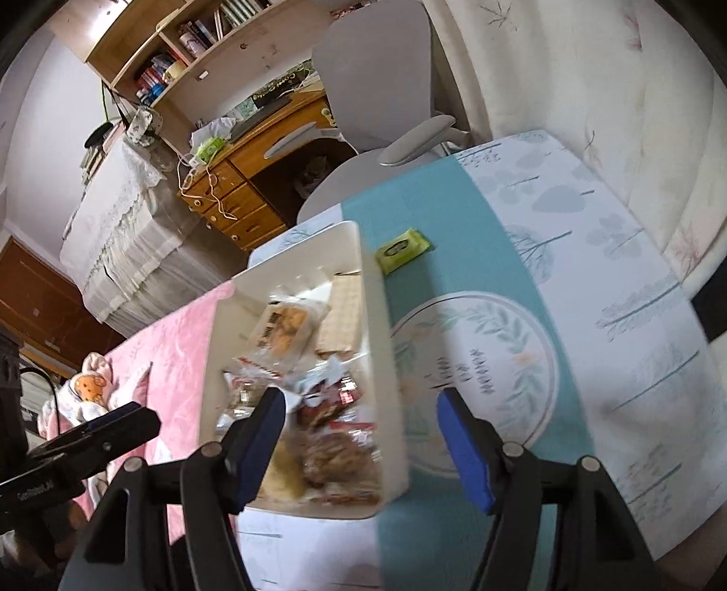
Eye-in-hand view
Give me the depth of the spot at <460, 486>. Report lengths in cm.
22.2
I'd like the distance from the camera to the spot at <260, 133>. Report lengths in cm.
98.7
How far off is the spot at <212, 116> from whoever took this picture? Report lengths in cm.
128.4
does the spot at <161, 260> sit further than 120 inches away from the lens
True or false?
false
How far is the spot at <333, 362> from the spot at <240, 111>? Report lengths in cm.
166.3
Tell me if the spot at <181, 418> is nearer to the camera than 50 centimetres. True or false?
false
